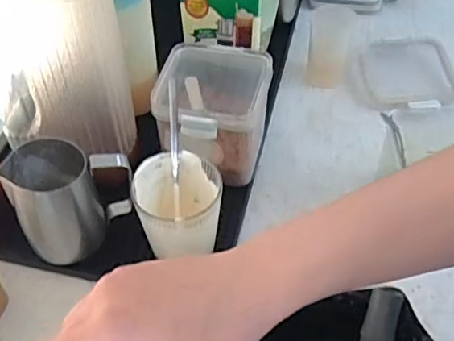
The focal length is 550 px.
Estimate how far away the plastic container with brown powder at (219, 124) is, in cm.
58.1
